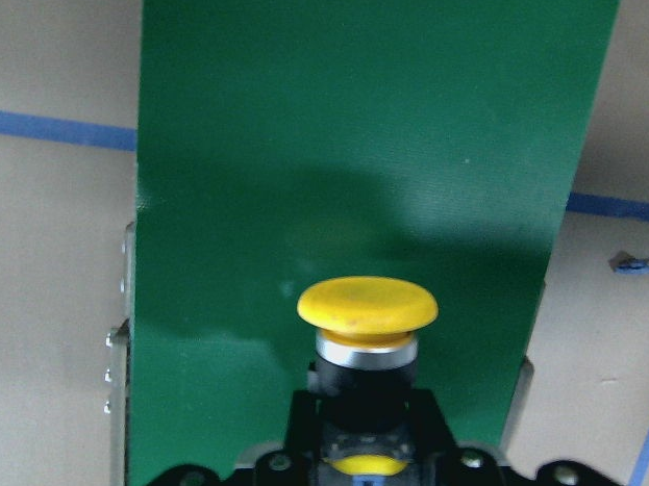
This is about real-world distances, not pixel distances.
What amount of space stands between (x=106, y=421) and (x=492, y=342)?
204 millimetres

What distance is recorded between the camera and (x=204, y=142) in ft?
0.500

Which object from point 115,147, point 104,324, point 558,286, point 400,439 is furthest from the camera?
point 558,286

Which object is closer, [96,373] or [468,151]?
[468,151]

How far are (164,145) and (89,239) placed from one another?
0.347ft

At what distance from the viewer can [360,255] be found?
16.9 cm

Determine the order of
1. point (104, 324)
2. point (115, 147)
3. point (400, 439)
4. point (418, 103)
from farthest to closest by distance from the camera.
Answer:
point (104, 324), point (115, 147), point (418, 103), point (400, 439)

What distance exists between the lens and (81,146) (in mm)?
219

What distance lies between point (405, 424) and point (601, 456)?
240 mm

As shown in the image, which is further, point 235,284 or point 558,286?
point 558,286

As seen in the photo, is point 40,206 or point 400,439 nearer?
point 400,439

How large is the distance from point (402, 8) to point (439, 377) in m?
0.132

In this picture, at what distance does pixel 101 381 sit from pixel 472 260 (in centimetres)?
19.9

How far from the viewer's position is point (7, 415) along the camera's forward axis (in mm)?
253

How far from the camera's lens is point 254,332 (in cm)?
17.3

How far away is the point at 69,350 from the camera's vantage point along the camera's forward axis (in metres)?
0.246

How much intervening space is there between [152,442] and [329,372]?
0.284ft

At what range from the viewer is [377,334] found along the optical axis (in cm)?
13.8

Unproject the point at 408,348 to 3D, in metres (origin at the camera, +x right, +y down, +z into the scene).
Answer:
(0.024, 0.030, 0.139)

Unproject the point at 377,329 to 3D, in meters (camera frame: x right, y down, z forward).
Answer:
(0.015, 0.024, 0.135)

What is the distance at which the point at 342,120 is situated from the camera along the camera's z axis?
0.511 feet

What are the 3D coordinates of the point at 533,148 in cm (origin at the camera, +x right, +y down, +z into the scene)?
(7.2, -3.3, 16.4)

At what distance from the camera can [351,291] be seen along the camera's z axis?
0.145m
